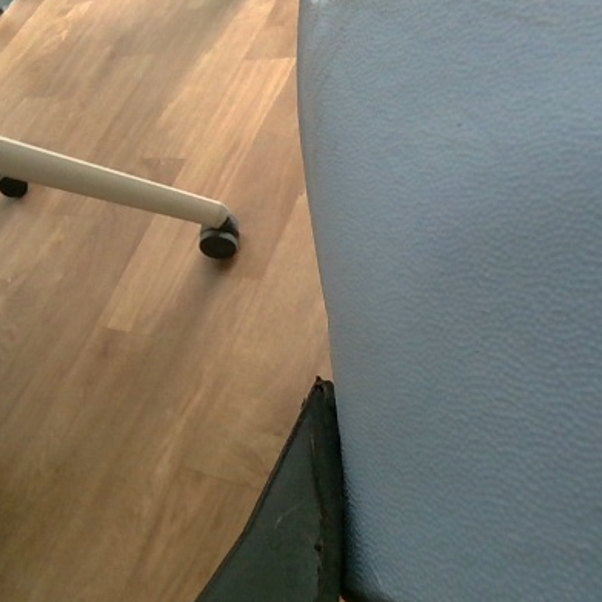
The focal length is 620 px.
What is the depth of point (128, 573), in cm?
61.1
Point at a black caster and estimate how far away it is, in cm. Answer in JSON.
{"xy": [219, 240], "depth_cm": 76.5}
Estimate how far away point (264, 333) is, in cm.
70.4
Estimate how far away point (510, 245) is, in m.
0.06
